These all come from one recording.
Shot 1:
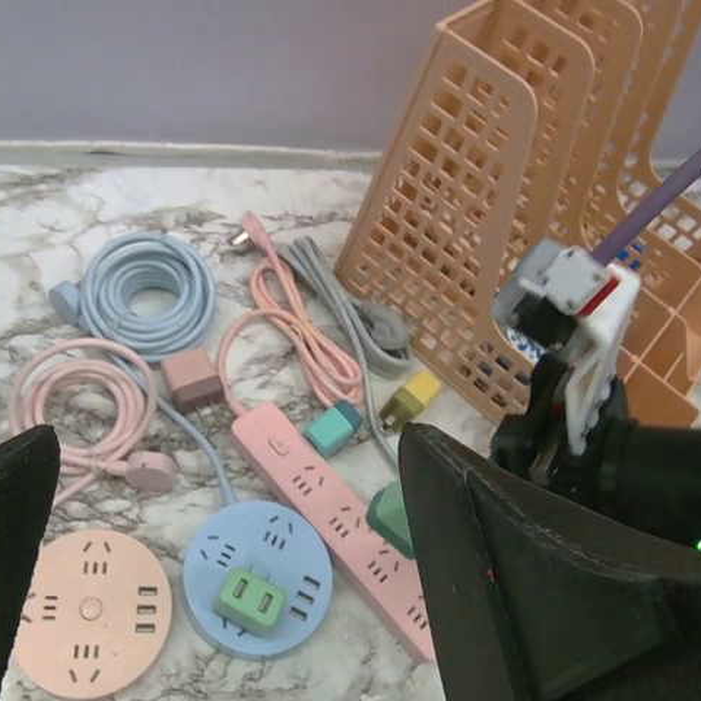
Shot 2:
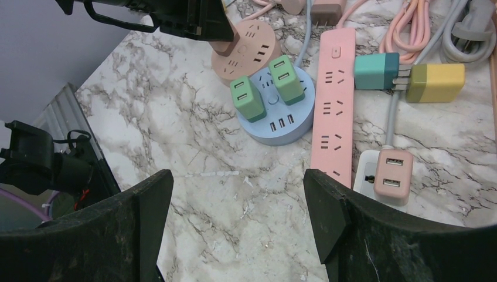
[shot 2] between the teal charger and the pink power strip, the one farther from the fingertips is the teal charger.
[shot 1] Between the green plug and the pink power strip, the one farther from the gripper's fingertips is the pink power strip.
